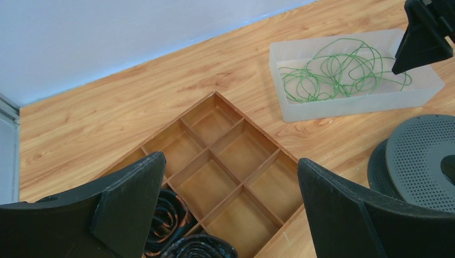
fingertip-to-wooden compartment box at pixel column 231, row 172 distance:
24.3 cm
